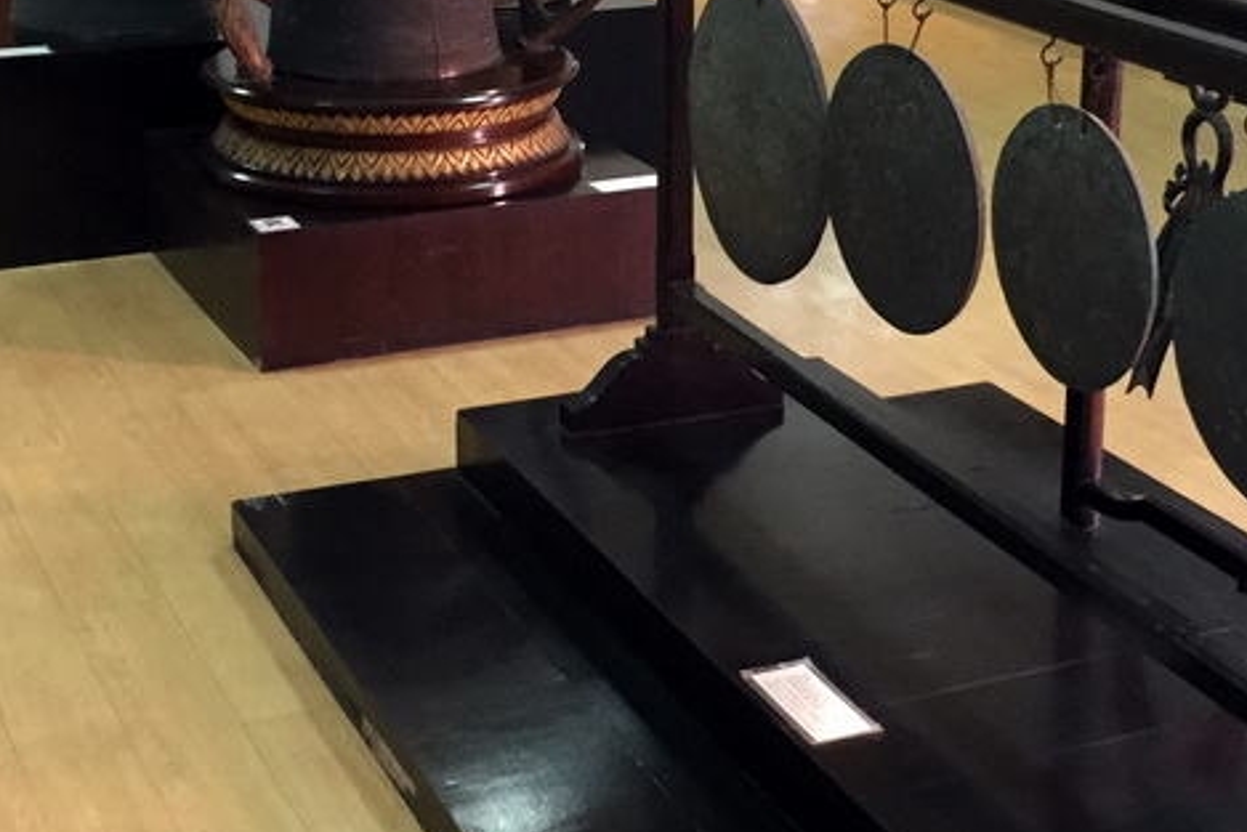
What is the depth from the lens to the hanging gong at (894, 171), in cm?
258.8
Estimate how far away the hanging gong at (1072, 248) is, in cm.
228.7
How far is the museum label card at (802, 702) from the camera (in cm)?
254.7
